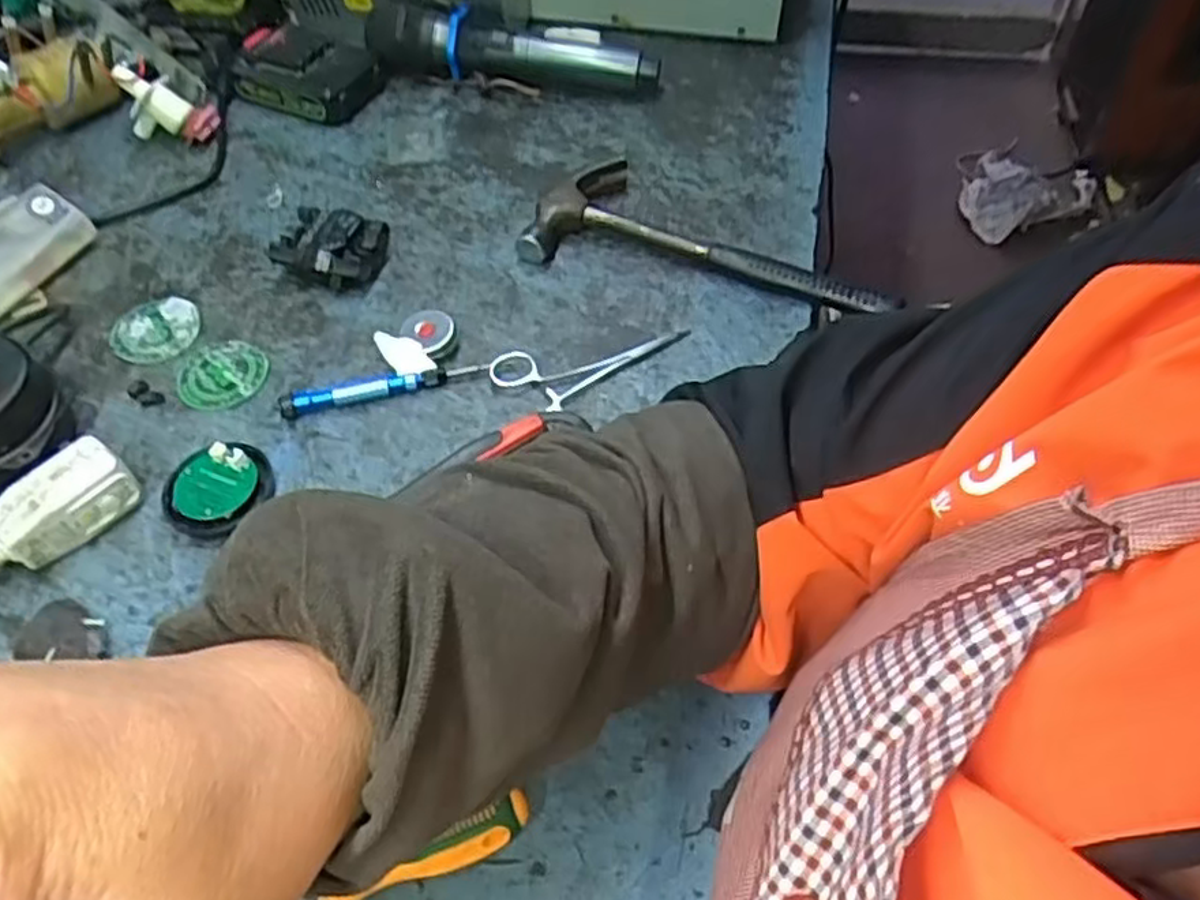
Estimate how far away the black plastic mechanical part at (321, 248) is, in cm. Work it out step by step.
Edges: (266, 251), (388, 251)
Real span ≈ 8.1 cm
Span in pixels = 388 - 266 = 122 px
Focal length ≈ 880 px
Depth = focal length × real span / span in pixels = 880 × 8.1 / 122 = 58.4 cm
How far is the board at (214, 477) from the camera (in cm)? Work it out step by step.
Edges: (172, 482), (258, 482)
Real span ≈ 4.6 cm
Span in pixels = 258 - 172 = 86 px
Depth = focal length × real span / span in pixels = 880 × 4.6 / 86 = 47.1 cm
